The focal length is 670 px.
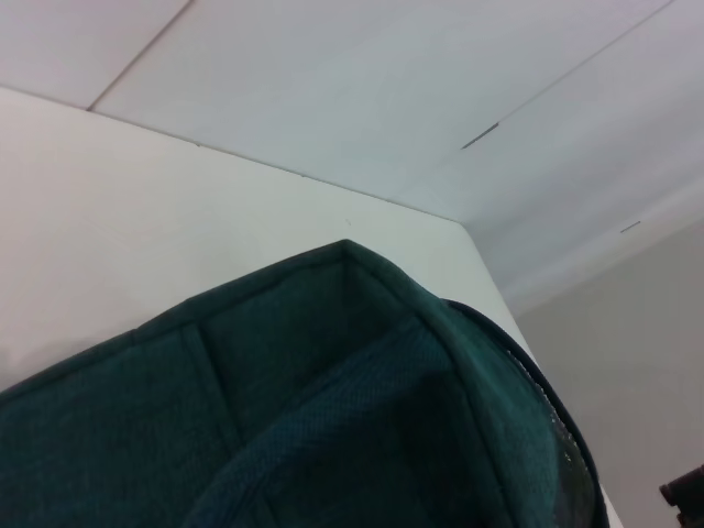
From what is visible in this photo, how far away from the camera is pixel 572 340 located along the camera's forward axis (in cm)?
173.1

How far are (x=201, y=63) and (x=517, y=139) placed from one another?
1.365ft

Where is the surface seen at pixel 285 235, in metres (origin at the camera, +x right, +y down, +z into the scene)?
(-0.049, -0.026, 0.550)

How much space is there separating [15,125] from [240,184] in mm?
184

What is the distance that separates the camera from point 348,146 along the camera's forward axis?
1.984 feet

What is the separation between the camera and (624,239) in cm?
143.7

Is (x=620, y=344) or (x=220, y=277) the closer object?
(x=220, y=277)

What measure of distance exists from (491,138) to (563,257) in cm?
73.1

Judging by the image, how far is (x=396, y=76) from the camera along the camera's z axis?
0.532 meters

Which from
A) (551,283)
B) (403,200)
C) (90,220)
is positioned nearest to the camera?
(90,220)

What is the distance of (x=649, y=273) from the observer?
1667 mm

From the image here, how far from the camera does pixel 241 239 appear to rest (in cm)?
49.9

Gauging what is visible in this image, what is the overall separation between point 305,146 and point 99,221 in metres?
0.225

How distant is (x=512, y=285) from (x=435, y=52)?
96.7cm

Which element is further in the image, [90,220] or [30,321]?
[90,220]

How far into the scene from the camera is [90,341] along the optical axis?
0.348 m

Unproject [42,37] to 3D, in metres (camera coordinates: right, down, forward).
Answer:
(-0.164, -0.125, 0.367)

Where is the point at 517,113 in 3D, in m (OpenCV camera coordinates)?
(0.174, -0.155, 0.681)

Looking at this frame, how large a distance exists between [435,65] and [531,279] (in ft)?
3.205

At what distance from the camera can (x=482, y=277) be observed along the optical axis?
885 millimetres

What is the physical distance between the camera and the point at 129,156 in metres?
0.445

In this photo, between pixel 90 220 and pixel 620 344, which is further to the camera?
pixel 620 344

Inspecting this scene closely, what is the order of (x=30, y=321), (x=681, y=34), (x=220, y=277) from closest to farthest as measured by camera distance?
(x=30, y=321) < (x=220, y=277) < (x=681, y=34)
